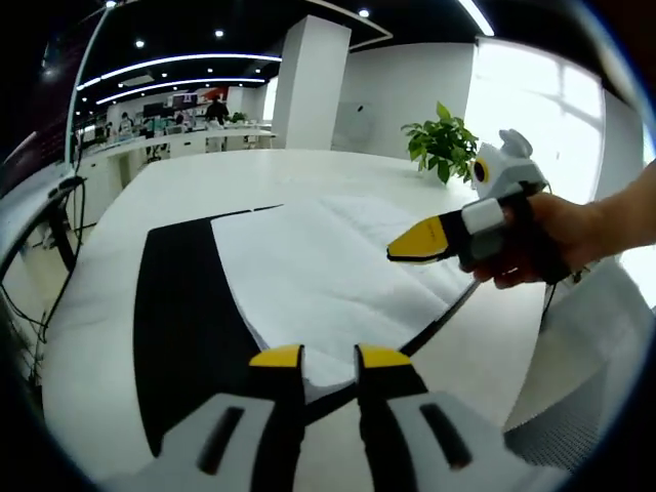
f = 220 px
How far from the camera would you say the spot at (346, 216) is?
a: 19 centimeters
b: 36 centimeters
c: 11 centimeters

b

Guess how far the blank page @ (309, 278) is from the lens.
a: 42 centimeters
b: 22 centimeters
c: 12 centimeters

b

The potted plant @ (446, 144) vs the spot at (358, 147): is the first one nearer the camera?
a: No
b: Yes

b

Can you measure the potted plant @ (446, 144) to the spot at (346, 216)?
a: 72 centimeters
b: 35 centimeters
c: 50 centimeters

a

How far does the camera sit from the spot at (490, 296)?
a: 6 centimeters
b: 24 centimeters
c: 12 centimeters

b

please estimate depth for the spot at (234, 216)
a: 15 centimeters
b: 7 centimeters
c: 32 centimeters

c

